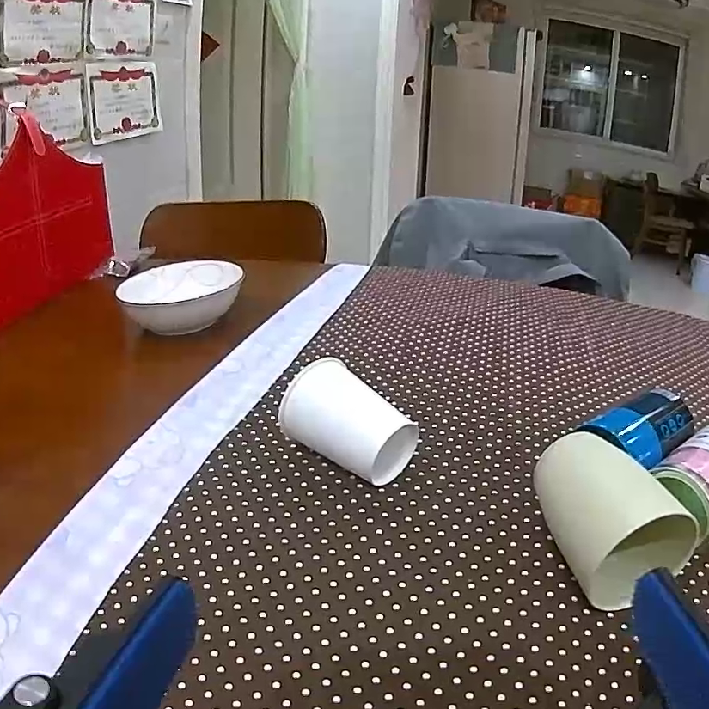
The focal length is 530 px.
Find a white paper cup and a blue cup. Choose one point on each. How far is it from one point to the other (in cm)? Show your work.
White paper cup: pixel (349, 420), depth ≈ 36.9 cm
Blue cup: pixel (641, 424), depth ≈ 36.4 cm
Gap across the image ≈ 21.2 cm
Depth gap = 36.9 - 36.4 = 0.5 cm
Total distance = sqrt(gap across the image^2 + depth gap^2) = sqrt(21.2^2 + 0.5^2) = 21.2 cm
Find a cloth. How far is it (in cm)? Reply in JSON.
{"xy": [375, 626], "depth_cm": 28.3}
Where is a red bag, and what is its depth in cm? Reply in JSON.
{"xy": [5, 248], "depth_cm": 58.8}
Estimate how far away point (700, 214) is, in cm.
390.1
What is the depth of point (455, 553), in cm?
33.7
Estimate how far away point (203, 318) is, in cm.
59.5
